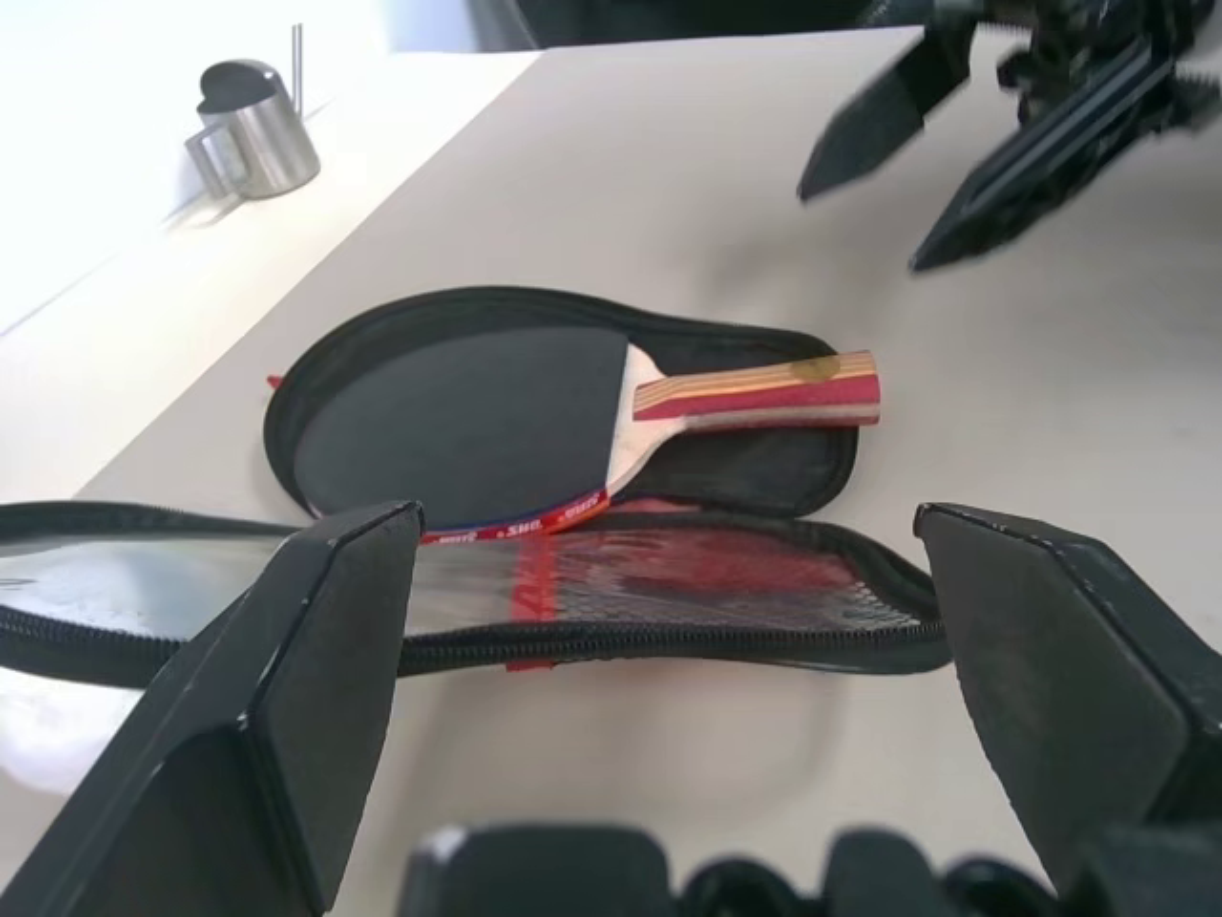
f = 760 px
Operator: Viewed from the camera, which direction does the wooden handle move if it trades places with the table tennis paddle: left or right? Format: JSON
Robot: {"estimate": "left"}
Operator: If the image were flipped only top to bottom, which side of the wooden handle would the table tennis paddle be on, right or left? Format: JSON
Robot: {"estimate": "left"}
